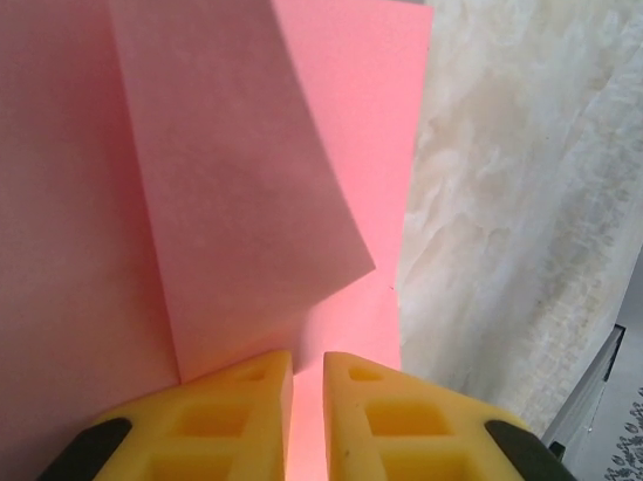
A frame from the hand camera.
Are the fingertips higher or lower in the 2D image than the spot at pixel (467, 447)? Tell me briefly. The fingertips are higher in the 2D image.
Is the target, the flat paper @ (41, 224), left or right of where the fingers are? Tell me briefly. That's left.
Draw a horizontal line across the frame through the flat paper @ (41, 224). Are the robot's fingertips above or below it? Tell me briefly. The robot's fingertips appear below the flat paper @ (41, 224) in the frame.
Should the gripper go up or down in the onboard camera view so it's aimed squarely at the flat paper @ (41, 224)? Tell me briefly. Nudge it up.
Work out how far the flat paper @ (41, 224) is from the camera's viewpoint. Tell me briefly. About 53 mm from the camera.
